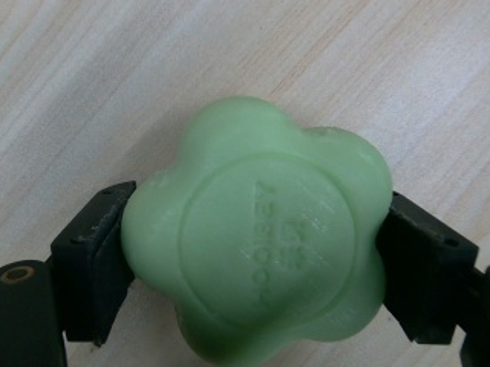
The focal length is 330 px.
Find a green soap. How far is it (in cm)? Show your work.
Pixel: (250, 225)
Endpoints: (185, 339), (352, 133)
Size in the image = √((352 - 185)² + (339 - 133)²) = 265 px
Actual size ≈ 5.9 cm
Depth = focal length · actual size / size in the image = 330 · 5.9 / 265 = 7.3 cm
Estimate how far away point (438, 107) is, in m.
0.10
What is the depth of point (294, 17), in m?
0.10
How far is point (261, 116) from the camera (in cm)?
6.9
